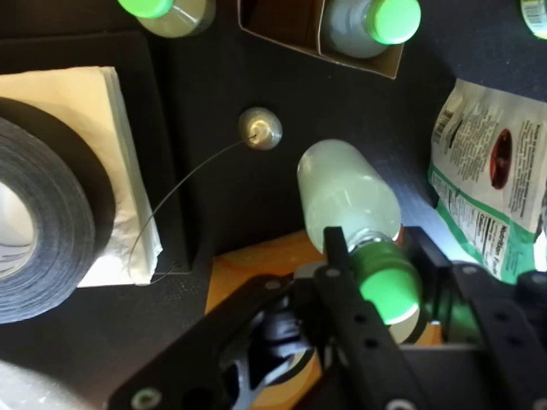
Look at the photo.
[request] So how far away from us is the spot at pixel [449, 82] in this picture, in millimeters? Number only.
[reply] 397
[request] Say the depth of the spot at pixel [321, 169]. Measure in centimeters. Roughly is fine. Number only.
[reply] 23
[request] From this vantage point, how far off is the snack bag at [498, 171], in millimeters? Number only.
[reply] 294
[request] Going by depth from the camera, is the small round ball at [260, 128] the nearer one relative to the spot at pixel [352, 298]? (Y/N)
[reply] N.
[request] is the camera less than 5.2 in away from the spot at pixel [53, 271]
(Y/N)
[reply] N.
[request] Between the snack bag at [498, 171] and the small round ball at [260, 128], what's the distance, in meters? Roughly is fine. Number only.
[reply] 0.20
